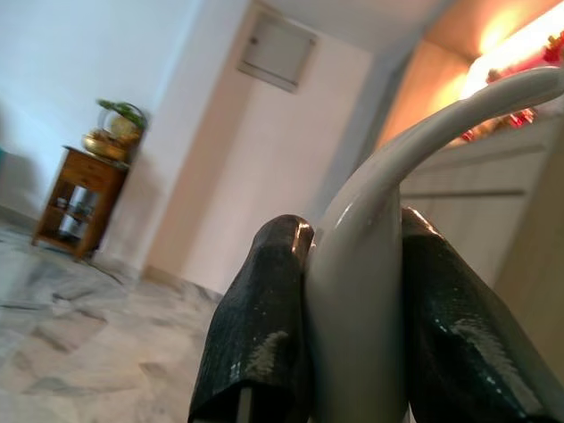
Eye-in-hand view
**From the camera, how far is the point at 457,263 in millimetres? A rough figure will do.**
63

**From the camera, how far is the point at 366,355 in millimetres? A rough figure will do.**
65

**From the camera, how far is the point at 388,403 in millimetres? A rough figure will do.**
67

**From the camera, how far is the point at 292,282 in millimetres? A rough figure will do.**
64

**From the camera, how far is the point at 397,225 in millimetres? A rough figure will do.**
68

